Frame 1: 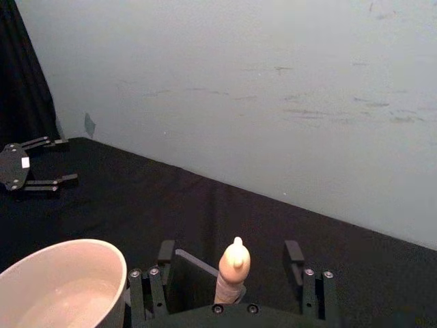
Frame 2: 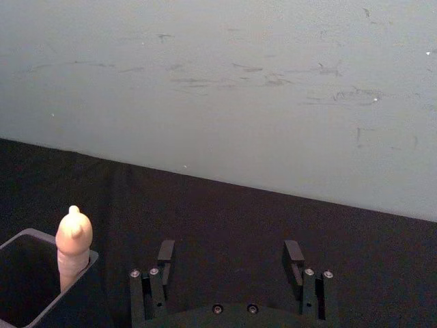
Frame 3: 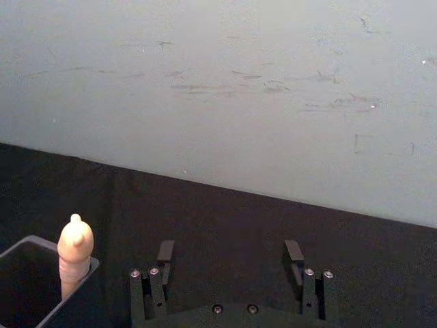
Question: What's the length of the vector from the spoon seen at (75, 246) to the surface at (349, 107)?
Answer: Approximately 12.6 inches.

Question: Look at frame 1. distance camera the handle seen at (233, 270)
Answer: Approximately 5.9 inches.

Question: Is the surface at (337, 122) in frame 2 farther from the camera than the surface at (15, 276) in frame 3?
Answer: Yep.

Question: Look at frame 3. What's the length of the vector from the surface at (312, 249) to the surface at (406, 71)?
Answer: Approximately 8.8 inches.

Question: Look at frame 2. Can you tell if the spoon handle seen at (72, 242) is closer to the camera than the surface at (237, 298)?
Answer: Yep.

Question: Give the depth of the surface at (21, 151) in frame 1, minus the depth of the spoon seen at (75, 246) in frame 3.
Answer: 8.7 inches.

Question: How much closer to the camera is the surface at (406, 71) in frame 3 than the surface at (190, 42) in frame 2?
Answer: 2.7 inches.

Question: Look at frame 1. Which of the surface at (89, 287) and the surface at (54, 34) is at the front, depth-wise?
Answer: The surface at (89, 287).

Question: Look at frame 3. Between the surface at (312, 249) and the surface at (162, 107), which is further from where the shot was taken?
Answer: The surface at (162, 107).

